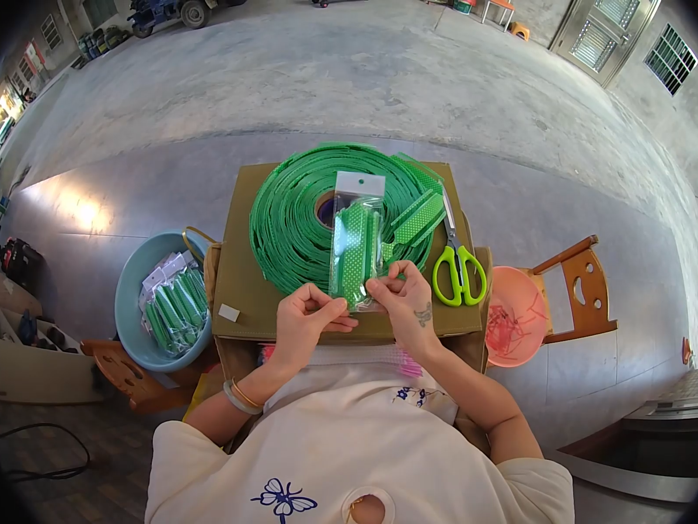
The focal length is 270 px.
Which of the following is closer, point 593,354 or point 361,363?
point 361,363

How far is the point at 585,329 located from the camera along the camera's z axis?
464mm

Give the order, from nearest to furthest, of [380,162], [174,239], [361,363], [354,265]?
[354,265]
[361,363]
[380,162]
[174,239]

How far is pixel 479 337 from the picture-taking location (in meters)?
0.430

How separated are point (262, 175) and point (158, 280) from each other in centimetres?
39.2

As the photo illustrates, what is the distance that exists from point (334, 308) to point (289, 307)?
0.054 metres

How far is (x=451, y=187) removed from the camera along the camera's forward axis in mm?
494

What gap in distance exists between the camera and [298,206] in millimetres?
414

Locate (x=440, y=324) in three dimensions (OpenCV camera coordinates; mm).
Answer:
(149, 102, 411)

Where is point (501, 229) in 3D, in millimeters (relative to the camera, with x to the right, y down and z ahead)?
(639, -138, 990)

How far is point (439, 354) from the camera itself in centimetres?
29.3

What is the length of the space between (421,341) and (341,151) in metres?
0.353

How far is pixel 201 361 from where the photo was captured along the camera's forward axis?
54.6cm

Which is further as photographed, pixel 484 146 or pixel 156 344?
pixel 484 146

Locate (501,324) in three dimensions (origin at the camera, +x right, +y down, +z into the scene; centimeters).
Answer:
(40.8, 16.7, 61.9)

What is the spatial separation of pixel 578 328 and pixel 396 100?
4.580ft

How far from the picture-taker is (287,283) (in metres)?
0.373

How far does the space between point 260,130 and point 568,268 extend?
1.390 metres

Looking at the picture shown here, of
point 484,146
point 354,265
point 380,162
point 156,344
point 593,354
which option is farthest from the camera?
point 484,146

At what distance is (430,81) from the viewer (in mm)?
1375

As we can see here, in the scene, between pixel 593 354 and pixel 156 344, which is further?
pixel 593 354

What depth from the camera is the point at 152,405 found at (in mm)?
373

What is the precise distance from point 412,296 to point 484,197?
38.00 inches
